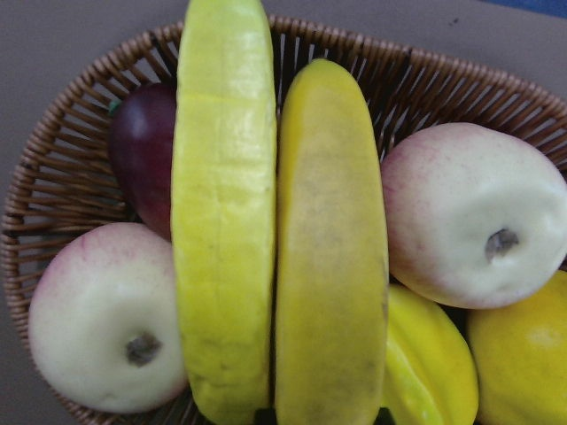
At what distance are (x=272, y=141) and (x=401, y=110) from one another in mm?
105

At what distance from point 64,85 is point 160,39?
80 mm

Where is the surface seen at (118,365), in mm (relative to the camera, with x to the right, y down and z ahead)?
(-64, 59, 157)

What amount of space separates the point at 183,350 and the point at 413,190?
102 millimetres

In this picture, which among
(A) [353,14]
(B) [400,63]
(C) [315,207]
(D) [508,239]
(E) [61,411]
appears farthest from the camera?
(E) [61,411]

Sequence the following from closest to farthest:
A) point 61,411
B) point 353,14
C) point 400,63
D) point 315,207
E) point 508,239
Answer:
point 315,207, point 508,239, point 400,63, point 353,14, point 61,411

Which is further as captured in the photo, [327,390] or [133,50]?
[133,50]

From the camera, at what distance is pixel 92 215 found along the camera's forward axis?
8.36 inches

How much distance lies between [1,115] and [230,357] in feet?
0.627

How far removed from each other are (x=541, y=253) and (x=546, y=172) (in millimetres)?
31

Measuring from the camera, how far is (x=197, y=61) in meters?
0.117

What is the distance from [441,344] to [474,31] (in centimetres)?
16.0

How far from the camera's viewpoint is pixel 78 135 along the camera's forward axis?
0.194 meters

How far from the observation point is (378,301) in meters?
0.114

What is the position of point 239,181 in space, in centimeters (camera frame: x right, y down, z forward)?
(-1.3, -0.8, 11.4)

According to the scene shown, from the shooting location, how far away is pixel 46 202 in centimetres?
19.3

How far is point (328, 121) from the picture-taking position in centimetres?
12.2

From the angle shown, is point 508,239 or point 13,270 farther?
point 13,270

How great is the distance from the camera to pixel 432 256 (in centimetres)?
15.7

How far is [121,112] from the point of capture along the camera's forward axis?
16.8 centimetres

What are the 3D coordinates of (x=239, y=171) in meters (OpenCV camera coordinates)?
(-0.013, -0.011, 0.115)

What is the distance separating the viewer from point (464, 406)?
185 mm

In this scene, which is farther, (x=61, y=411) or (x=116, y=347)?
(x=61, y=411)
